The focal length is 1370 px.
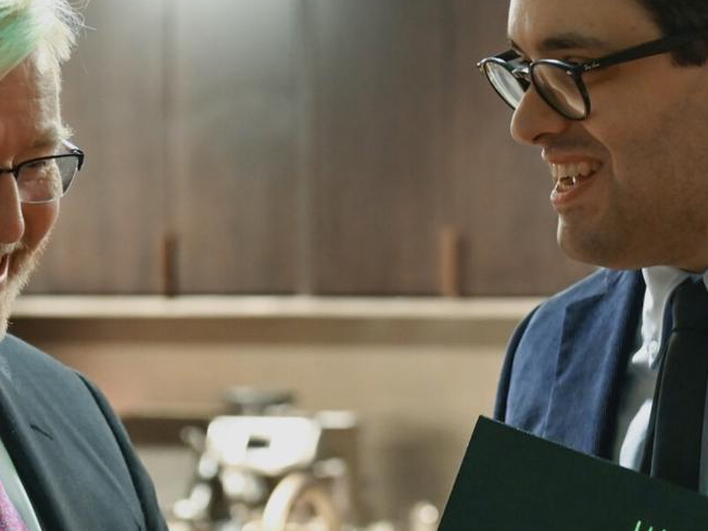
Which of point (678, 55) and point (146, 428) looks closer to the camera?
point (678, 55)

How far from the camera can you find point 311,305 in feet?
12.4

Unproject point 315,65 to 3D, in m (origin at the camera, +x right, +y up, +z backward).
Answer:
(-0.10, 0.54, -3.71)

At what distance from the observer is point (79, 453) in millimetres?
1420

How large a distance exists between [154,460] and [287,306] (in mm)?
730

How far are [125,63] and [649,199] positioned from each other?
2.73 meters

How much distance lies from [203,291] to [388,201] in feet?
1.93

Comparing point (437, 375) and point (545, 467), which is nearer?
point (545, 467)

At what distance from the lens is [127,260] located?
12.7ft

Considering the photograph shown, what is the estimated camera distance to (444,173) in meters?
3.67

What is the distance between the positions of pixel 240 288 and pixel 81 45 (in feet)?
2.66

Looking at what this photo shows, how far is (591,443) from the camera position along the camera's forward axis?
1.33 meters

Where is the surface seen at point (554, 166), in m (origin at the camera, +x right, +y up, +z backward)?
(0.20, 0.10, -1.33)

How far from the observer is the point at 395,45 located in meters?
3.65

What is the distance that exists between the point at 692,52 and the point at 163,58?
2.68 meters

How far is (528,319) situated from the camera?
154cm

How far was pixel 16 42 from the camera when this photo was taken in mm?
1252

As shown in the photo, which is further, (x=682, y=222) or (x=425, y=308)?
(x=425, y=308)

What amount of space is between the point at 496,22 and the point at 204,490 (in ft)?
4.87

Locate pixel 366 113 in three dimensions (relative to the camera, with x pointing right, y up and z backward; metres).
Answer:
(0.03, 0.41, -3.69)

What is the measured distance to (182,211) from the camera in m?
3.82
